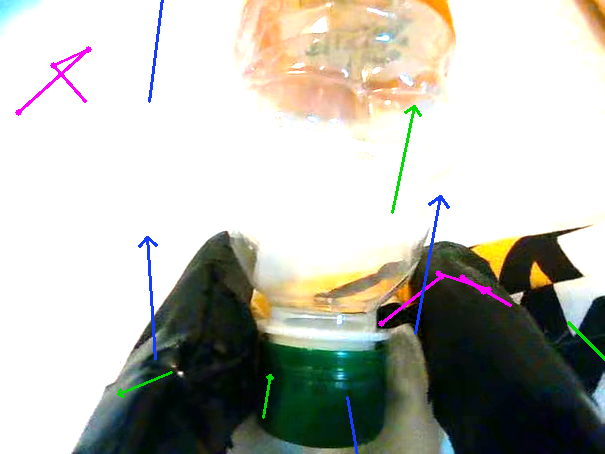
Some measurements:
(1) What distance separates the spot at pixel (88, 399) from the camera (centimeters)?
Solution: 9.3
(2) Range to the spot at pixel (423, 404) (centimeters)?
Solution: 8.0
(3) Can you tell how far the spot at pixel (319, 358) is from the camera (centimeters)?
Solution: 7.1
